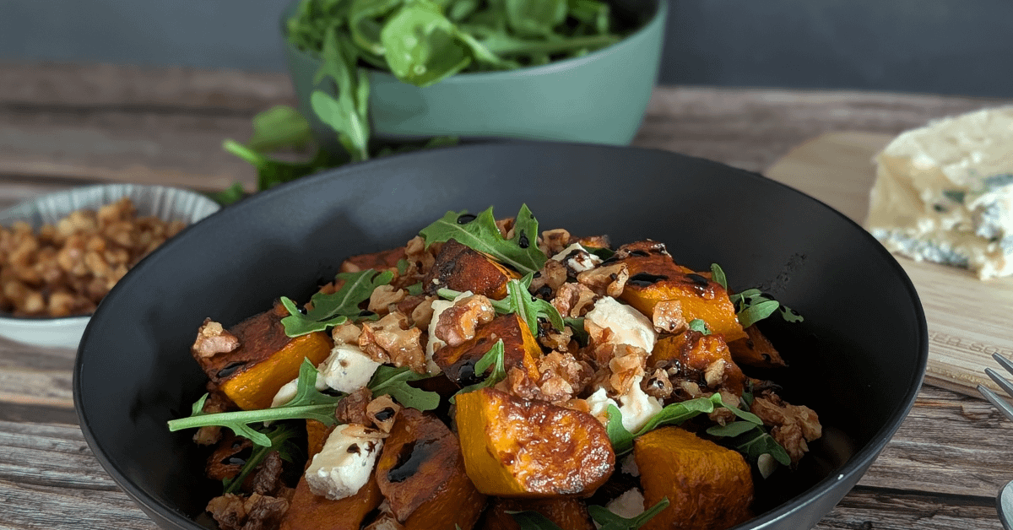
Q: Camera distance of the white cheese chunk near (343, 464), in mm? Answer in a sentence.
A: From the viewpoint of this photo, the white cheese chunk near (343, 464) is 334 mm away.
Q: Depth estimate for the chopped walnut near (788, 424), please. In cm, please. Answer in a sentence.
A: The range from the camera to the chopped walnut near (788, 424) is 36.1 cm.
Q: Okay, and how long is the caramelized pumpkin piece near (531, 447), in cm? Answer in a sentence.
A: Tip to tip, the caramelized pumpkin piece near (531, 447) measures about 4.2 cm.
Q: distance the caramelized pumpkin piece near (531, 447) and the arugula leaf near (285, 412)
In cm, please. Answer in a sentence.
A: The segment joining the caramelized pumpkin piece near (531, 447) and the arugula leaf near (285, 412) has a length of 8.3 cm.
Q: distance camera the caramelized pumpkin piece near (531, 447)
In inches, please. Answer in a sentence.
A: In camera coordinates, the caramelized pumpkin piece near (531, 447) has a depth of 12.6 in.
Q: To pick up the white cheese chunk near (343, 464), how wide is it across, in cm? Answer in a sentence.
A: To grasp the white cheese chunk near (343, 464), the gripper must open about 1.6 cm.
